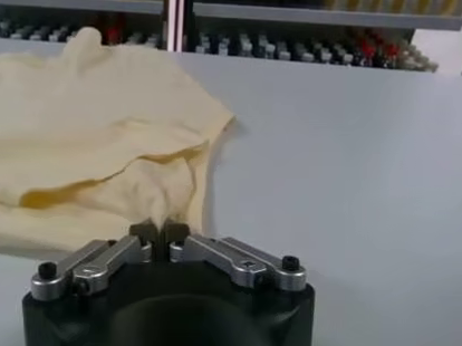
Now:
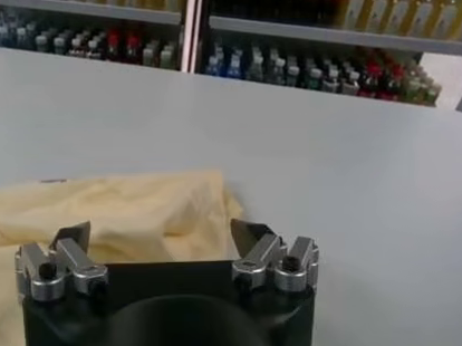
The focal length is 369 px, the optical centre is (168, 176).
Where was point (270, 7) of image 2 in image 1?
out of view
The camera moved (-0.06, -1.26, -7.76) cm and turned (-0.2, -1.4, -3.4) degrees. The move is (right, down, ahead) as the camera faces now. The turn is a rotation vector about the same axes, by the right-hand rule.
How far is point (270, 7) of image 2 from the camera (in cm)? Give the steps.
Match in image 1: out of view, so can't triangulate
Estimated depth ≈ 130.3 cm
